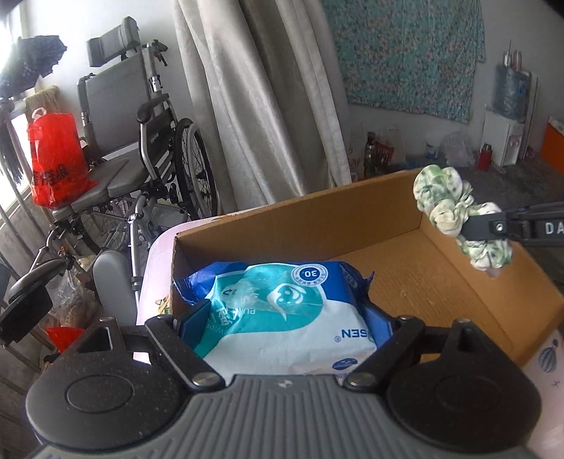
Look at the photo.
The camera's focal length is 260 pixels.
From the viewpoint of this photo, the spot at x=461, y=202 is 7.1 in away.
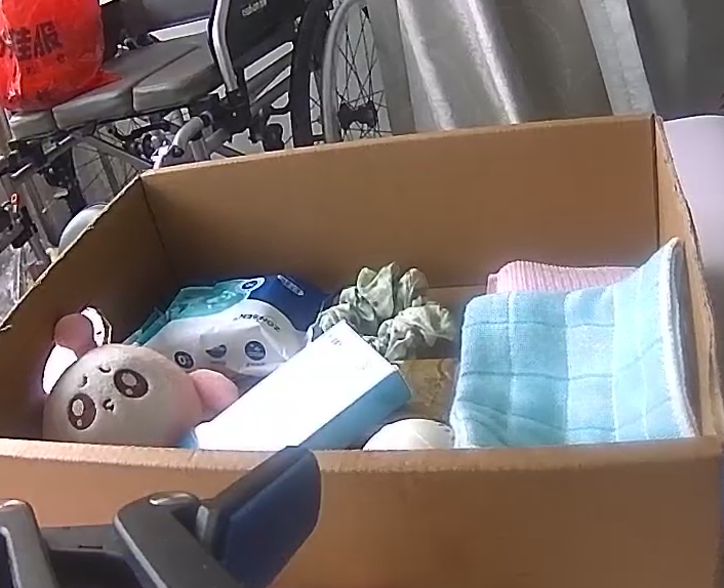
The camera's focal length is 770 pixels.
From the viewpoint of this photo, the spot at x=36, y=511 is 13.0 in away.
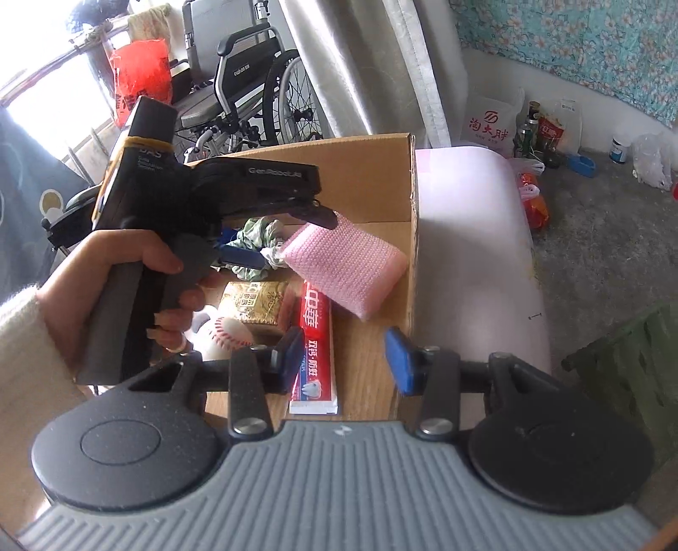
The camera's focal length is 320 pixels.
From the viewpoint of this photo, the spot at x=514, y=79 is 40.1 in away.
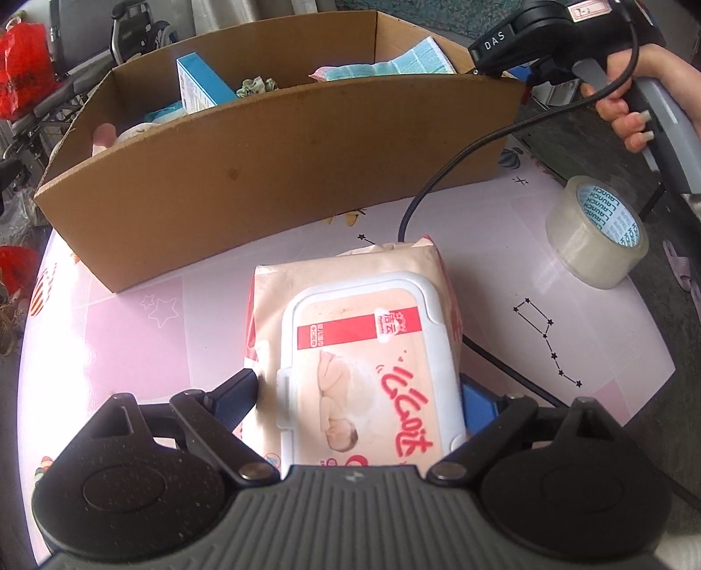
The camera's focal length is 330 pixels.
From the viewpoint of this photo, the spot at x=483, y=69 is 6.8 in away.
